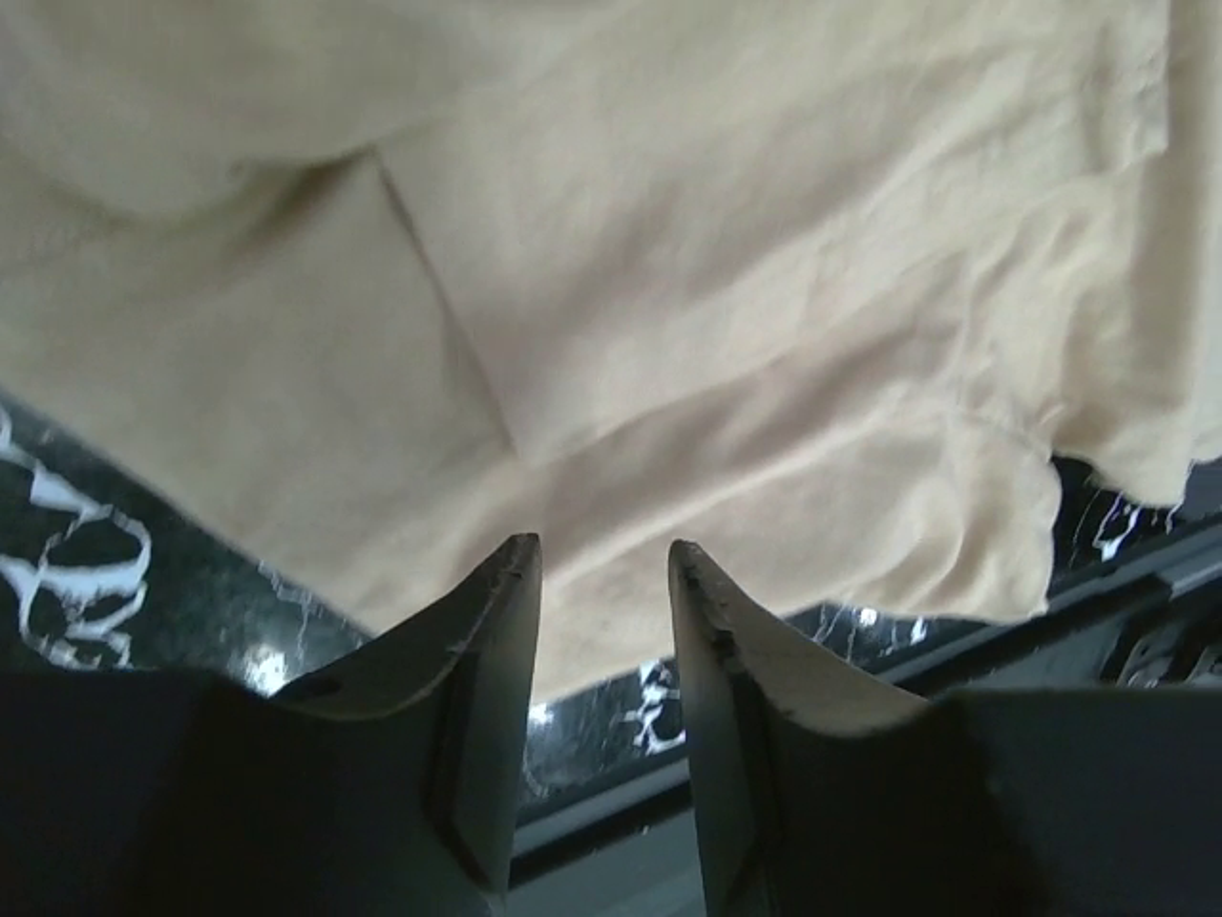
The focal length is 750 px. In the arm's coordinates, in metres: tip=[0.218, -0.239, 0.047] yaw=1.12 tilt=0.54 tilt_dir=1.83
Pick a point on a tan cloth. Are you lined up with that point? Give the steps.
Tan cloth: pixel (409, 281)
Spot straight below the gripper: (539, 472)
Error right in the picture ≈ -0.026 m
Error up in the picture ≈ 0.049 m
Picture right, in the arm's axes = (cos(yaw), sin(yaw)) = (cos(1.12), sin(1.12)) = (0.436, 0.900)
Picture up, in the arm's axes = (-sin(yaw), cos(yaw)) = (-0.900, 0.436)
Move = error right * picture right + error up * picture up = -0.026 * (0.436, 0.900) + 0.049 * (-0.900, 0.436) = (-0.055, -0.002) m
Goal = tip + move = (0.218, -0.239) + (-0.055, -0.002) = (0.163, -0.241) m
Distance to move = sqrt((-0.055)^2 + (-0.002)^2) = 0.055 m
Lined up (within 0.02 m)? 0.055 >= 0.02, so no
